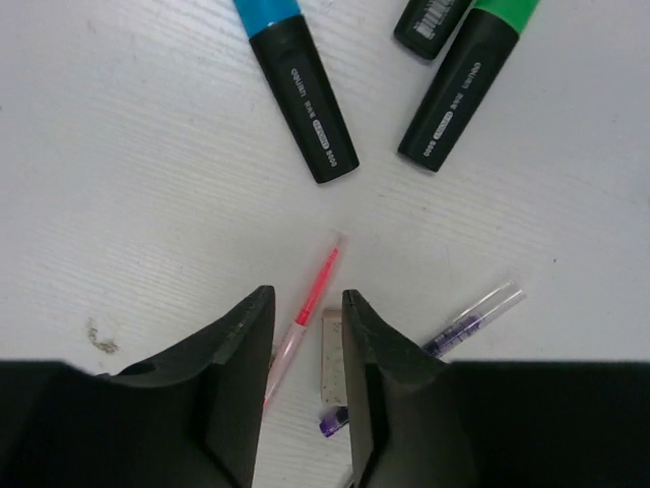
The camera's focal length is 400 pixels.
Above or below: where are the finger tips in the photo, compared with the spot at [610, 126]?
below

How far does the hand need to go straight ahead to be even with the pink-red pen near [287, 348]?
approx. 1.8 centimeters

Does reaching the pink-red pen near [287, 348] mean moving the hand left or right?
left

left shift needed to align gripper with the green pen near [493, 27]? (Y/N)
N

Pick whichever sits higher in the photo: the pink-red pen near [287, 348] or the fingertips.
the fingertips

